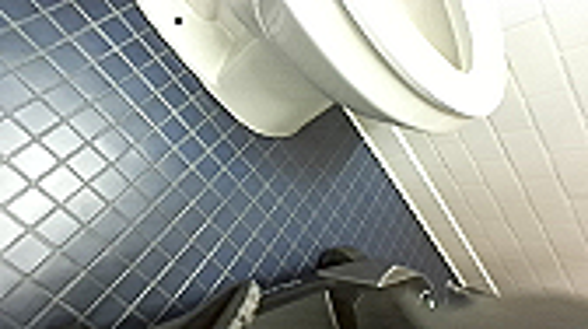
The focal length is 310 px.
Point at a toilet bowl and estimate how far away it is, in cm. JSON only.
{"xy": [393, 57], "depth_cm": 35.9}
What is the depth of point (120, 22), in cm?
61.1
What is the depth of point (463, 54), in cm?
48.7
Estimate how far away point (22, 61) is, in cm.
51.3
